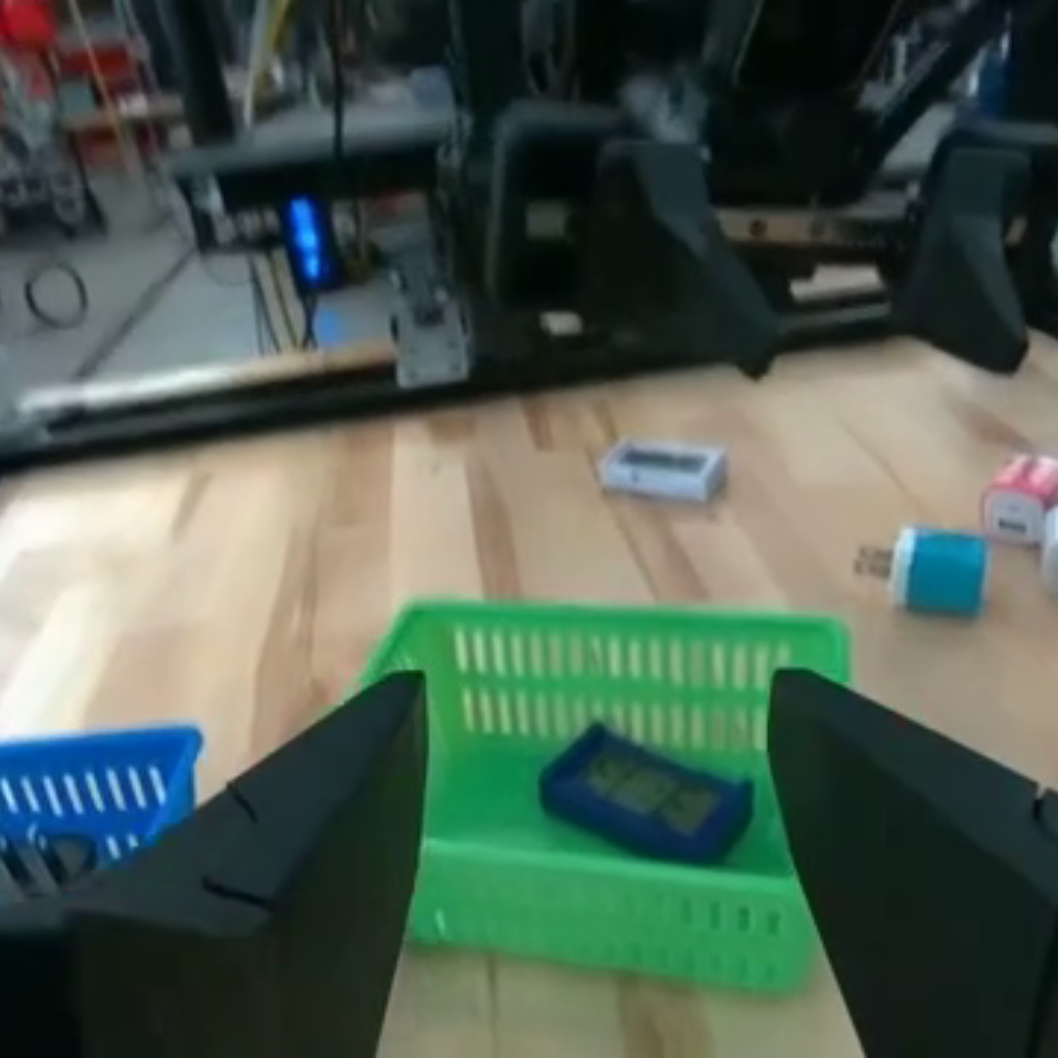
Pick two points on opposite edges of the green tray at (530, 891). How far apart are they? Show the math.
Physical span: about 11.2 cm
Edge pixels: (578, 962), (613, 608)
Span in pixels = sqrt((613 - 578)^2 + (962 - 608)^2) = 356 px
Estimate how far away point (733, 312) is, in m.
0.241
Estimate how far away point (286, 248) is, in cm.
102.0
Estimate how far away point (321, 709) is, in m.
0.387
